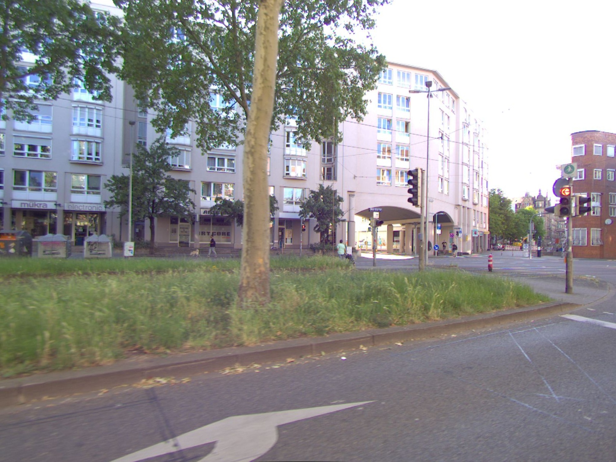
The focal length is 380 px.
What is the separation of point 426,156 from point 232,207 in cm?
2452

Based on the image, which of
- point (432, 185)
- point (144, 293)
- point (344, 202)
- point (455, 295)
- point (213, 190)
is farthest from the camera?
point (432, 185)

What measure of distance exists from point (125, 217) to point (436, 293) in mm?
26502

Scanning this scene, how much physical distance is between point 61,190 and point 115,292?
30552mm

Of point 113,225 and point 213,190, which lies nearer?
point 113,225

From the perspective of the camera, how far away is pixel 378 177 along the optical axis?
41.7 m

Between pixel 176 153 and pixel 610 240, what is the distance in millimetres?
60795

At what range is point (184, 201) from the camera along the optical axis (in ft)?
113

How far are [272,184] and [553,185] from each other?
27.7 metres

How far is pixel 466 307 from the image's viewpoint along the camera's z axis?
6953mm

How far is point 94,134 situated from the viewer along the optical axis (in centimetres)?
3166

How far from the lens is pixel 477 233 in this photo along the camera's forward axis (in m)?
60.7

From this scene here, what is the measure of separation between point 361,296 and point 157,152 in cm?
2485

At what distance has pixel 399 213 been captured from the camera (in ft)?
156

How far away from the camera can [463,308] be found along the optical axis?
6.93 metres

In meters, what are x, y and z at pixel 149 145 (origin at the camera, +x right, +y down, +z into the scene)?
(-11.68, -6.08, 27.86)

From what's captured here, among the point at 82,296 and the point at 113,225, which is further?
the point at 113,225

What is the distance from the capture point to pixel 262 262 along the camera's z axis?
6120 millimetres

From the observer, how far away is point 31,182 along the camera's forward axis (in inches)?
1197

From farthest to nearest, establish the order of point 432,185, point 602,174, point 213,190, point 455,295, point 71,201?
point 602,174, point 432,185, point 213,190, point 71,201, point 455,295

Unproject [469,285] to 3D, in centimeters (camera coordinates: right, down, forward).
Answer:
(348, 113, 823)

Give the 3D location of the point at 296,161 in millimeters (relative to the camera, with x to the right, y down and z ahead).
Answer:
(-1188, -6661, 37530)

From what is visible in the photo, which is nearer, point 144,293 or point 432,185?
point 144,293
